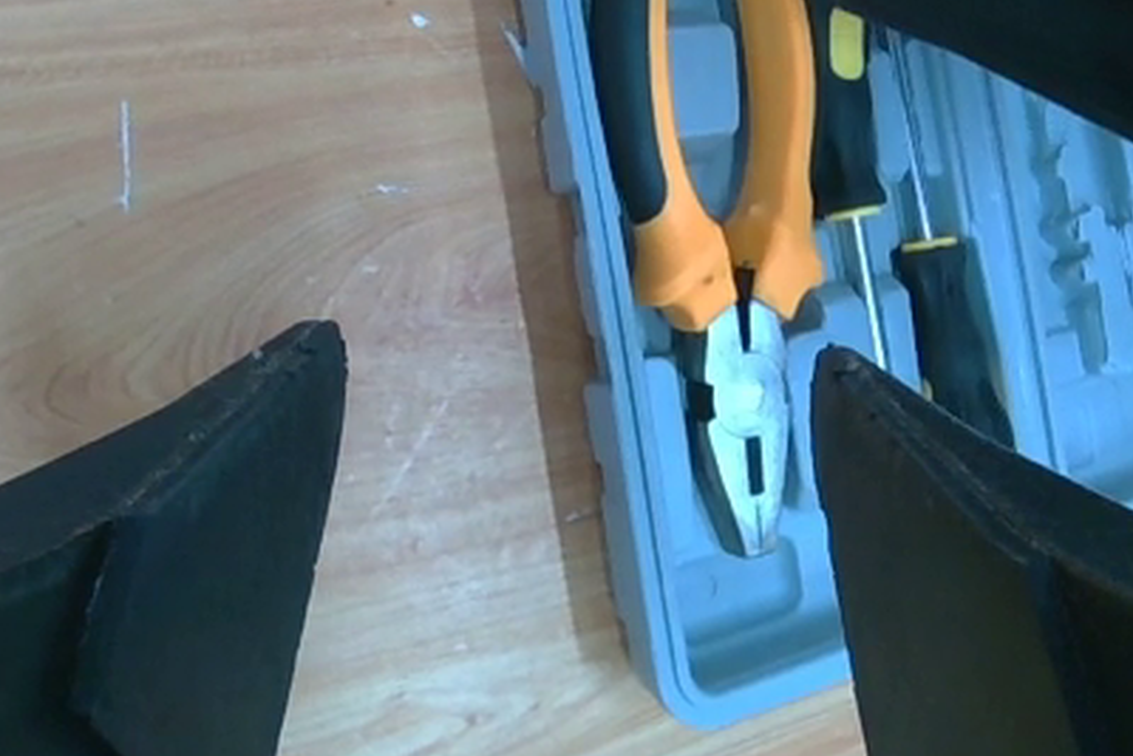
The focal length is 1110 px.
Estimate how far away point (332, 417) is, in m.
0.145
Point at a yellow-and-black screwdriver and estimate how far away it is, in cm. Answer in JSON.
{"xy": [936, 259], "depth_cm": 28.5}
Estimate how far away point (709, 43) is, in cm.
26.4
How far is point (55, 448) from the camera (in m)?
0.211
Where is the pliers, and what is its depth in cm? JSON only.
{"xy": [735, 284], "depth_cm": 25.3}
